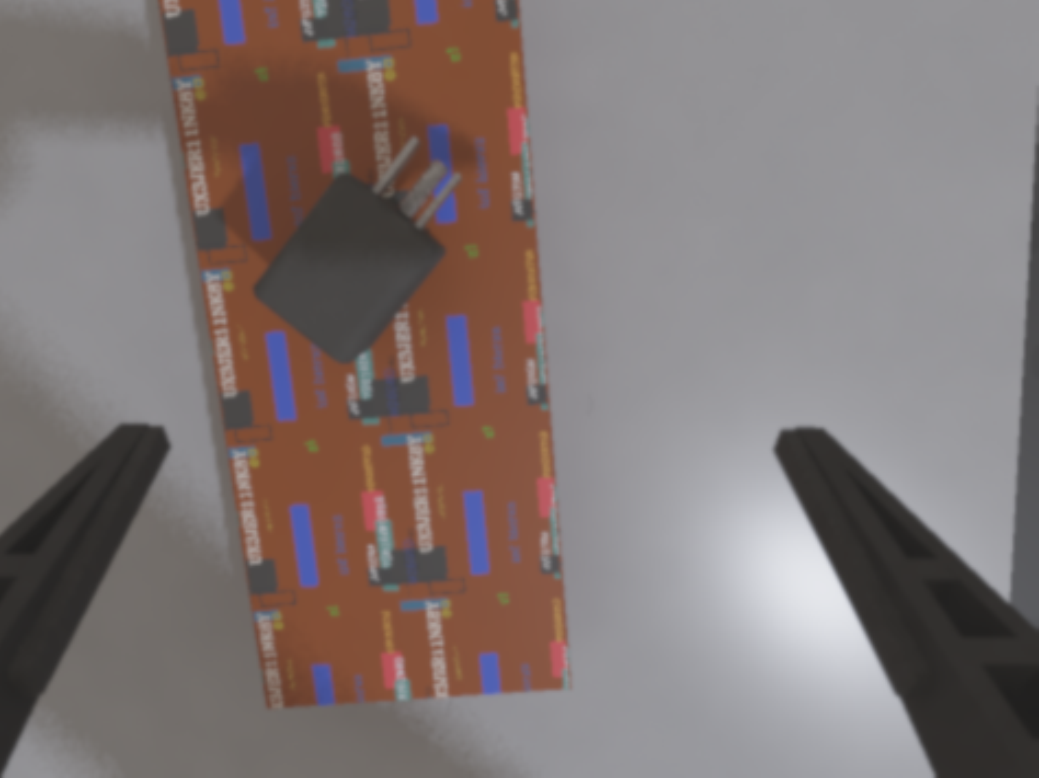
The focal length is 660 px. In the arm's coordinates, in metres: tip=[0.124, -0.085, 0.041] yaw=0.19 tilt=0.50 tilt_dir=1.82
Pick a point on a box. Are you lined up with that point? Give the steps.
Box: at (452, 397)
Where the gripper would land: (483, 351)
Error right in the picture ≈ -0.009 m
Error up in the picture ≈ -0.013 m
Picture right, in the arm's axes = (cos(yaw), sin(yaw)) = (cos(0.19), sin(0.19)) = (0.982, 0.189)
Picture up, in the arm's axes = (-sin(yaw), cos(yaw)) = (-0.189, 0.982)
Move = error right × picture right + error up × picture up = -0.009 × (0.982, 0.189) + (-0.013) × (-0.189, 0.982) = (-0.006, -0.014) m
Target = tip + move = (0.124, -0.085) + (-0.006, -0.014) = (0.118, -0.099) m
Length of the move = √((-0.006)² + (-0.014)²) = 0.015 m
Lined up (within 0.02 m)? 0.015 < 0.02, so yes
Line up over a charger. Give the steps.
Charger: at (356, 259)
Where the gripper would land: (483, 351)
Error right in the picture ≈ -0.028 m
Error up in the picture ≈ 0.026 m
Picture right, in the arm's axes = (cos(yaw), sin(yaw)) = (cos(0.19), sin(0.19)) = (0.982, 0.189)
Picture up, in the arm's axes = (-sin(yaw), cos(yaw)) = (-0.189, 0.982)
Move = error right × picture right + error up × picture up = -0.028 × (0.982, 0.189) + 0.026 × (-0.189, 0.982) = (-0.032, 0.020) m
Target = tip + move = (0.124, -0.085) + (-0.032, 0.020) = (0.092, -0.065) m
Length of the move = √((-0.032)² + 0.020²) = 0.038 m
Already lined up (within 0.02 m)? 0.038 ≥ 0.02, so no
